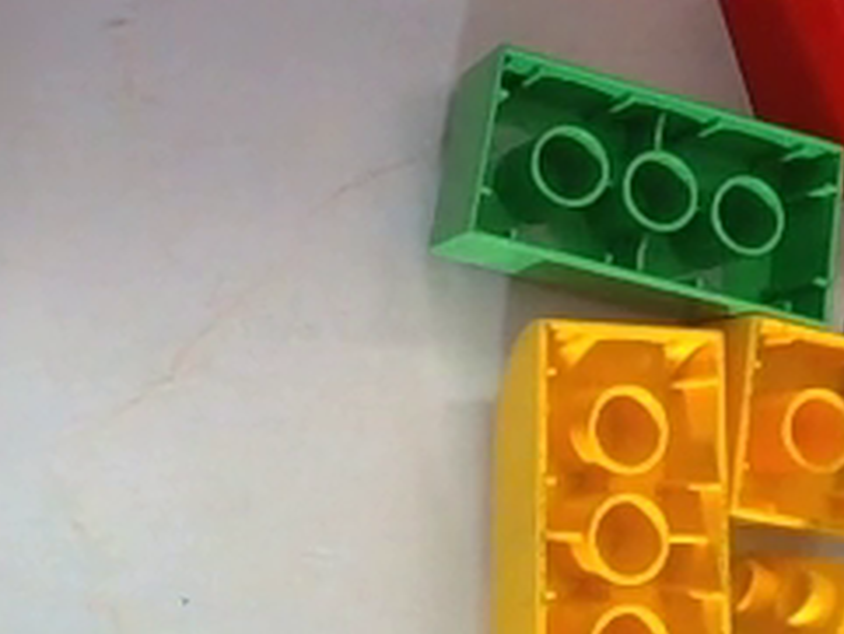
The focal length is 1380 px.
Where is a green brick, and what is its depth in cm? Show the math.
Position in the image: (593, 183)
Edge pixels: (445, 145), (833, 237)
Size in pixels = √((833 - 445)² + (237 - 145)²) = 399 px
Actual size ≈ 6.6 cm
Distance = focal length · actual size / size in pixels = 1380 · 6.6 / 399 = 22.8 cm
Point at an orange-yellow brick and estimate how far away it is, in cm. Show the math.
Position in the image: (607, 418)
Edge pixels: (495, 546), (726, 546)
Size in pixels = 726 - 495 = 231 px
Actual size ≈ 3.5 cm
Distance = focal length · actual size / size in pixels = 1380 · 3.5 / 231 = 20.9 cm
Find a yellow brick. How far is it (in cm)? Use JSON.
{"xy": [817, 621], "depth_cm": 20.5}
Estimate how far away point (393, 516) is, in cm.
21.8
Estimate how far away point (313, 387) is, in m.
0.219
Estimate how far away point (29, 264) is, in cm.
21.1
